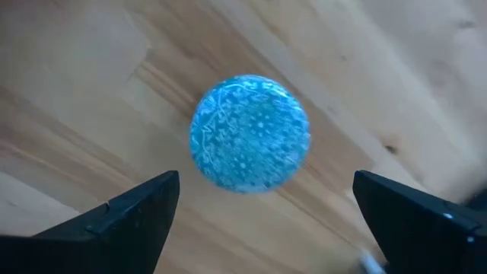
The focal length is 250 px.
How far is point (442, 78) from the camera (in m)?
0.169
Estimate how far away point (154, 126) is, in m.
0.159
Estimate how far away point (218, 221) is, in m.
0.191
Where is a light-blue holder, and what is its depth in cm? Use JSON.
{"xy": [250, 132], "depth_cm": 12.3}
